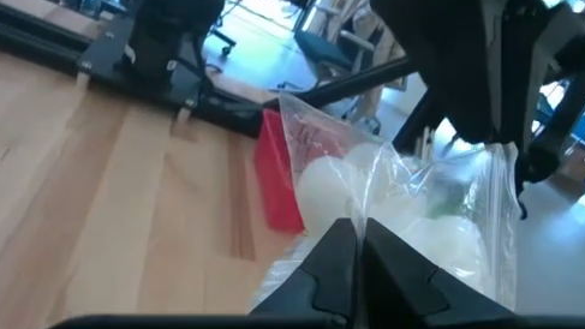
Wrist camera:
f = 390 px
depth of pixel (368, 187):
129 mm
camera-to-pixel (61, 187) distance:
305 mm
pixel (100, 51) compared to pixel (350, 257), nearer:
Pixel (350, 257)
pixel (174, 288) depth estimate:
277 mm
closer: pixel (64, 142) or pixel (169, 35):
Pixel (64, 142)
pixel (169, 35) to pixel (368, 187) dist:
372 mm
